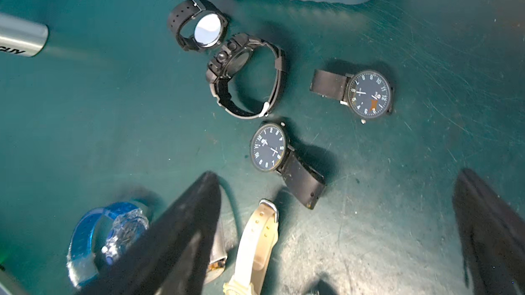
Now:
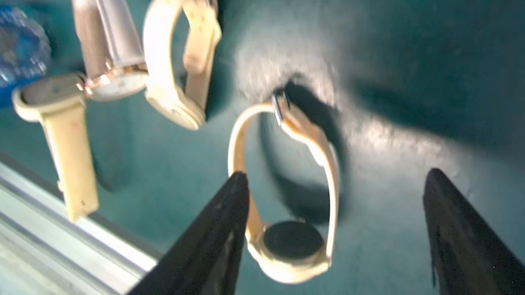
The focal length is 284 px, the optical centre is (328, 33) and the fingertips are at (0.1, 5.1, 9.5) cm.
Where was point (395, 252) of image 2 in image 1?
out of view
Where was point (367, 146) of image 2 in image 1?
out of view
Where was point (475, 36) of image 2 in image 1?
[435, 255]
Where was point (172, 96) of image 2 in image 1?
[247, 290]
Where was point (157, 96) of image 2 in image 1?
[233, 289]
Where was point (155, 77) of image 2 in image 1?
[238, 275]
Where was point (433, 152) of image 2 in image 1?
out of view
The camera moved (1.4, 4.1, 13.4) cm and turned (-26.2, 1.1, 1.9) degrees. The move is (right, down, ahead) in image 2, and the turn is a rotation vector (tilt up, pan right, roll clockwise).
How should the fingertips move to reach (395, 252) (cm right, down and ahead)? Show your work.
Same point in image 1: out of view, so can't triangulate
Depth by eye ≈ 14.6 cm
Right of the camera ≈ 3.5 cm
Down from the camera ≈ 10.6 cm
Offset = (right, down, depth) − fingertips = (3.5, 10.6, 14.6) − (0.1, 5.1, 9.5) = (3.4, 5.5, 5.1) cm
Between the fingers? no
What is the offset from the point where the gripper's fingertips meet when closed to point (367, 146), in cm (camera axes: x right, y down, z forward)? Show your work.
Same point in image 1: out of view, so can't triangulate
Depth by eye ≈ 14.4 cm
Right of the camera ≈ 2.0 cm
Down from the camera ≈ 5.4 cm
Offset = (right, down, depth) − fingertips = (2.0, 5.4, 14.4) − (0.1, 5.1, 9.5) = (1.9, 0.3, 4.9) cm
Between the fingers? no
